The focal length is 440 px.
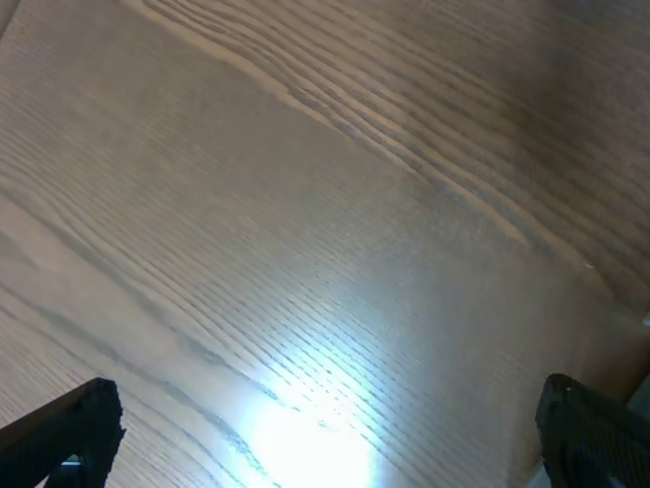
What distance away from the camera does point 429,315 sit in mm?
305

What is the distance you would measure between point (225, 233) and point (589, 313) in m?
0.257

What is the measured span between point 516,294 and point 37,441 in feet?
0.937

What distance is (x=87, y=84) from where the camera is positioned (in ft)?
1.158

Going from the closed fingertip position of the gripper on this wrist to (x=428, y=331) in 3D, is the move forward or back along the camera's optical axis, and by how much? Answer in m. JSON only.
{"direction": "forward", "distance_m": 0.210}

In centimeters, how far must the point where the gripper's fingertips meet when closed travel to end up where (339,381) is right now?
23.1

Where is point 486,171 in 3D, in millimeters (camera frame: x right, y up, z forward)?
(109, 49, 299)

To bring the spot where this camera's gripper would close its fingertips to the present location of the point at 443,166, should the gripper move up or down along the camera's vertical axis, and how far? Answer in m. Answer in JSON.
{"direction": "up", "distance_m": 0.088}

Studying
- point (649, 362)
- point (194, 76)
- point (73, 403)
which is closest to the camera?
point (73, 403)

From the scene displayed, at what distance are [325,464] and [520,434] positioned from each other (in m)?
0.137

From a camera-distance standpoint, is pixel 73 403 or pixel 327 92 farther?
pixel 327 92

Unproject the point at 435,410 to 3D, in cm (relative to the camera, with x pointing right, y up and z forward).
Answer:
(7.6, -11.5, 30.5)

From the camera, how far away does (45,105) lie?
0.360m

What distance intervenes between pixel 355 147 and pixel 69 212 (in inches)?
9.41

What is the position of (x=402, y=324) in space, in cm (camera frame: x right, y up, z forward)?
(5.4, -5.6, 30.9)

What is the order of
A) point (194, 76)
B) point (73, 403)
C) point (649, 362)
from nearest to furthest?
point (73, 403), point (649, 362), point (194, 76)

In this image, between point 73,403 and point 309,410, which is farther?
point 309,410

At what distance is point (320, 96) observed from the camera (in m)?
0.319

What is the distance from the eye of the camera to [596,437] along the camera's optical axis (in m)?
0.066

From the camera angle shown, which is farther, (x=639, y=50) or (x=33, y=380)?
(x=33, y=380)

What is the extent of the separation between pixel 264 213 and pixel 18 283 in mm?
225

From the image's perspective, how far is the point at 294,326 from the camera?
322mm

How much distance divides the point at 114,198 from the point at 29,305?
12.0cm

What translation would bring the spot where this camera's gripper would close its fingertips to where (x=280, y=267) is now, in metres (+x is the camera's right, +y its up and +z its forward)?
(-0.030, 0.017, 0.229)

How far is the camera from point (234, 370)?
330mm

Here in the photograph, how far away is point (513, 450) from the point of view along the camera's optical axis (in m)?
0.295

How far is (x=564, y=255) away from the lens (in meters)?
0.290
